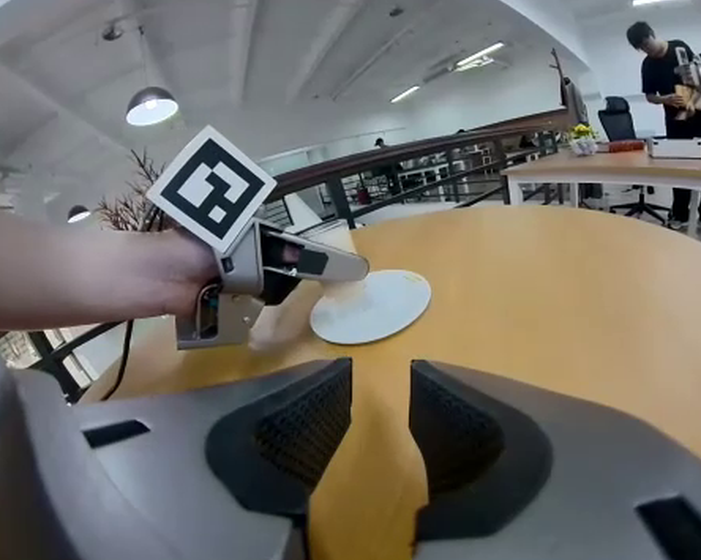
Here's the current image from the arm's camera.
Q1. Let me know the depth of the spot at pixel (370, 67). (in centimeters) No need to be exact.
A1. Around 397 cm.

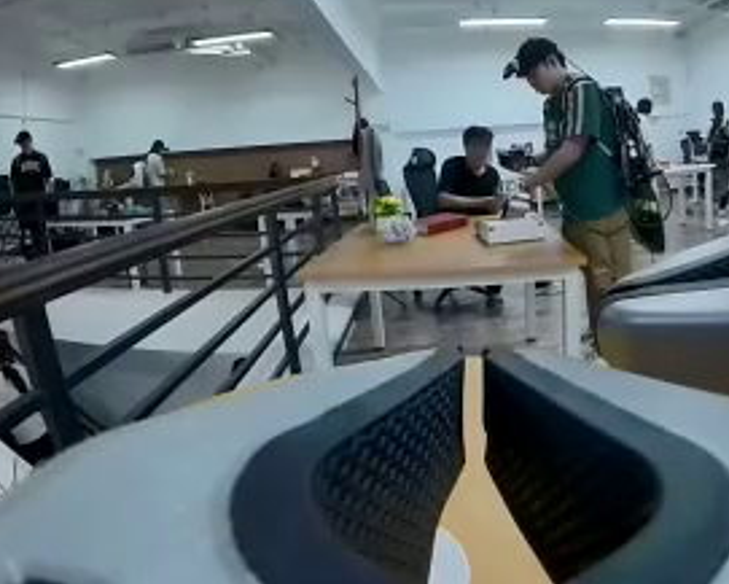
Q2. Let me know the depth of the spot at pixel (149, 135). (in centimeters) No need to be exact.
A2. Around 607 cm.

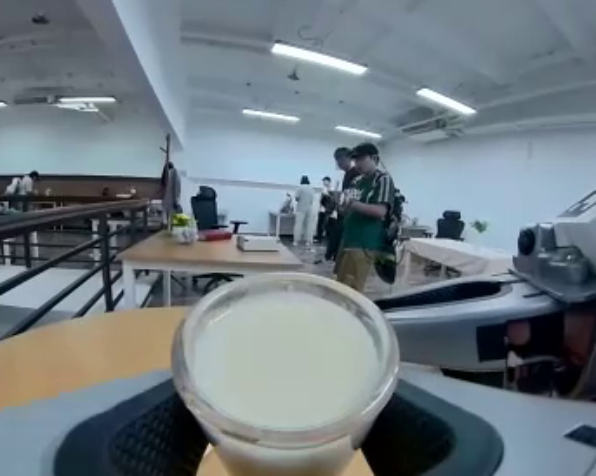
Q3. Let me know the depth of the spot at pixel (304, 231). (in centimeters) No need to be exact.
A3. Around 538 cm.

